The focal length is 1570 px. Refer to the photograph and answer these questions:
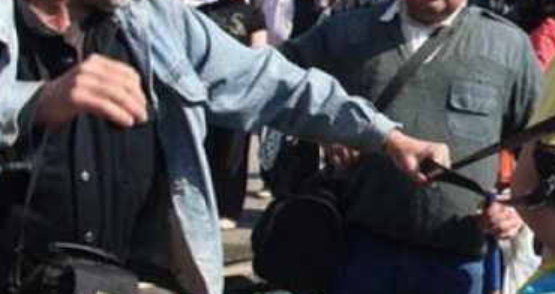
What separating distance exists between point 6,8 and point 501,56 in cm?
204

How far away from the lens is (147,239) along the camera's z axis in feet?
11.6

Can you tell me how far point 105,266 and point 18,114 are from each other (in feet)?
1.92

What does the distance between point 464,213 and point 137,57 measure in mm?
1595

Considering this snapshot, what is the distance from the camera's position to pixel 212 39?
3.63 metres

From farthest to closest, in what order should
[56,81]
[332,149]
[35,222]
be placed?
[332,149] → [35,222] → [56,81]

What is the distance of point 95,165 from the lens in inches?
132

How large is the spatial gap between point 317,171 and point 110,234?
203 cm

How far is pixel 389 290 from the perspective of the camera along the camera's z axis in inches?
185

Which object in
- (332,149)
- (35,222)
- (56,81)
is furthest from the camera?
(332,149)

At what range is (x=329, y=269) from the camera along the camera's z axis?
4.77 metres

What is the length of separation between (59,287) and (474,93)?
6.44 ft

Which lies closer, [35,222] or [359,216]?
[35,222]

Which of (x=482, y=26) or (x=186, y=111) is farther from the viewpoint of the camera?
(x=482, y=26)

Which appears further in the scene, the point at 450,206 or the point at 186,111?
the point at 450,206

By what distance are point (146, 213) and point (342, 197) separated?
138 cm

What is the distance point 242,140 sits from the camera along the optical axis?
32.2 ft

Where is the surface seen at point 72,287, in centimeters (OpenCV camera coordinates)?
(-41, 28, 318)

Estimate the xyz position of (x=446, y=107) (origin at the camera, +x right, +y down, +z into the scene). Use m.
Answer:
(0.52, -0.12, 4.78)

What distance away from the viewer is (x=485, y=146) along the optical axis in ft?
15.6

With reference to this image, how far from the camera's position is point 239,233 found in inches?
406

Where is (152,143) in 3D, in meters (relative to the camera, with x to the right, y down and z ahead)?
(-0.28, -0.01, 3.47)

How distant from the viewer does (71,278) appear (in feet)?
10.4
